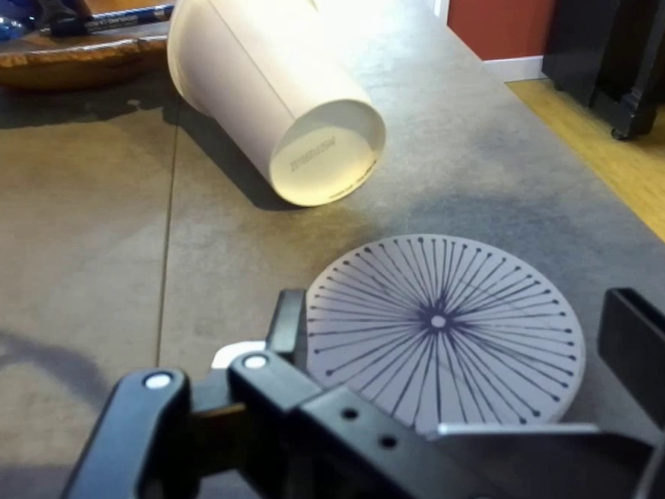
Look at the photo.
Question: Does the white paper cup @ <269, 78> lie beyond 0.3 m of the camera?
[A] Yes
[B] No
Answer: [B] No

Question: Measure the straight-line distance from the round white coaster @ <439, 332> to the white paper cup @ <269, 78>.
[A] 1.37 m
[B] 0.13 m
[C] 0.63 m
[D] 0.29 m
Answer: [B] 0.13 m

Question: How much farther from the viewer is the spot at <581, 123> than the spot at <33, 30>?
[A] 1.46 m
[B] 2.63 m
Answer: [A] 1.46 m

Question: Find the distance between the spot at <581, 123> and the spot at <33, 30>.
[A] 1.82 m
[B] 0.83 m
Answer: [A] 1.82 m

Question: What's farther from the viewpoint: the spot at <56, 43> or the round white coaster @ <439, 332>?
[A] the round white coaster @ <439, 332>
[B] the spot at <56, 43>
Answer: [B] the spot at <56, 43>

